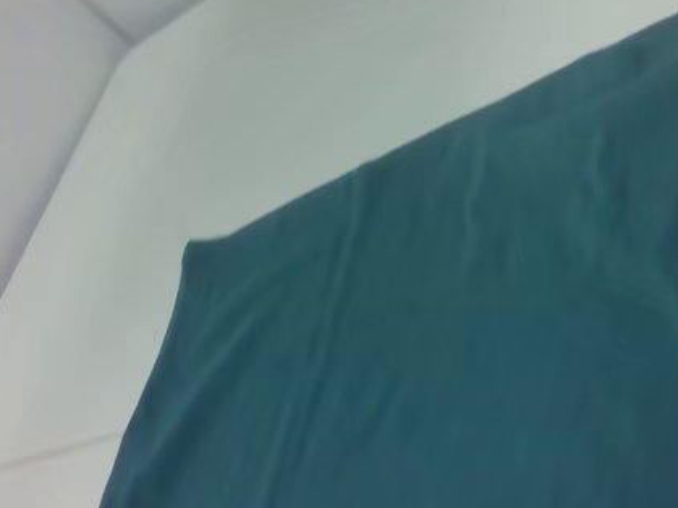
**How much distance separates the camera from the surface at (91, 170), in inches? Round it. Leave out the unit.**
42

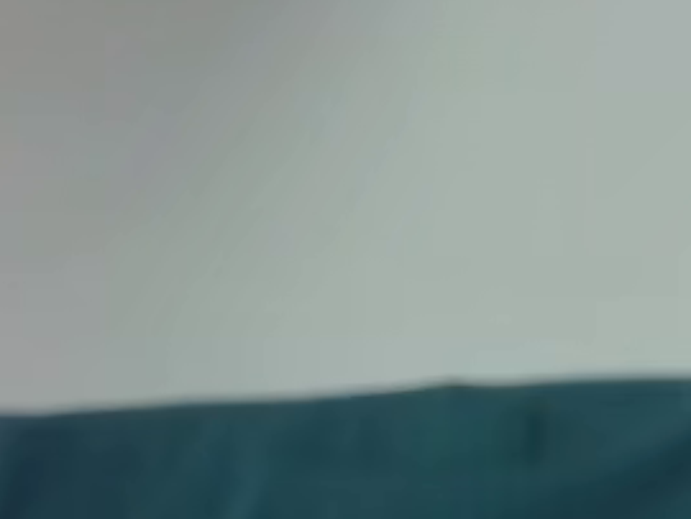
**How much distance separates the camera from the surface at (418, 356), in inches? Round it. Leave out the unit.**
22

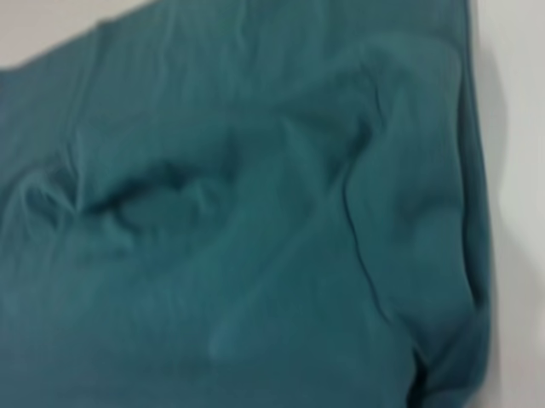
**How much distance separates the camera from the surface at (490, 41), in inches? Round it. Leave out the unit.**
11

